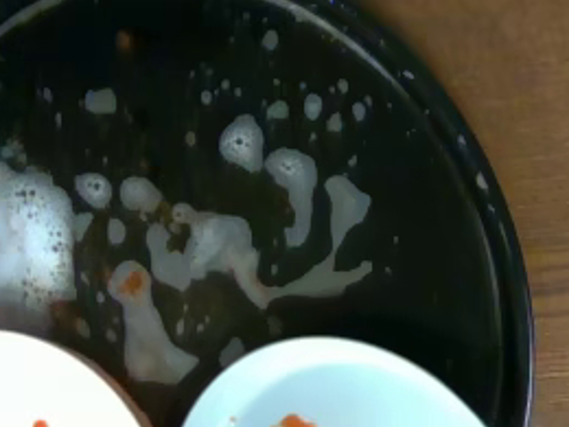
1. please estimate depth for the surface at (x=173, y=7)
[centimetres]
34.7 centimetres
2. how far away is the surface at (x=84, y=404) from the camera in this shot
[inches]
15.3 inches
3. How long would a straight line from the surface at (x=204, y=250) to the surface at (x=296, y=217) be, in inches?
2.0 inches
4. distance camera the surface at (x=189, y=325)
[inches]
14.4 inches
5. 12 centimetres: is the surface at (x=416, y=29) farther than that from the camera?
yes
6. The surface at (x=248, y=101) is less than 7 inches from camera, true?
no
